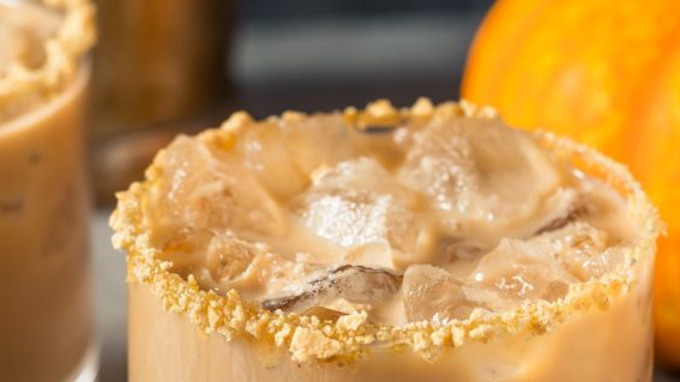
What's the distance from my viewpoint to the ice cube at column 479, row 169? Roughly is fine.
Approximately 17 inches
